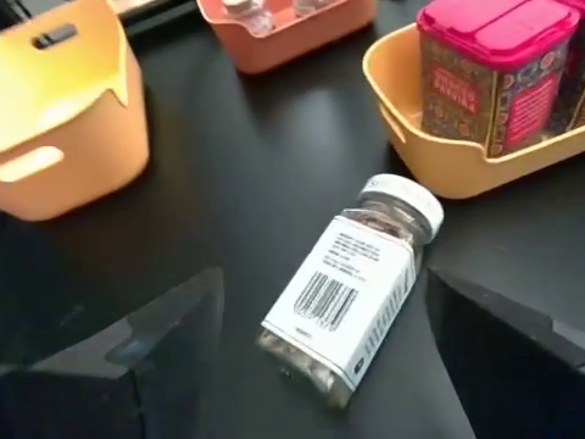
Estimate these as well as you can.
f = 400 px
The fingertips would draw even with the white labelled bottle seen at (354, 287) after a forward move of 56 mm.
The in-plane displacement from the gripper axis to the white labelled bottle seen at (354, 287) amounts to 15 mm to the right and 33 mm down.
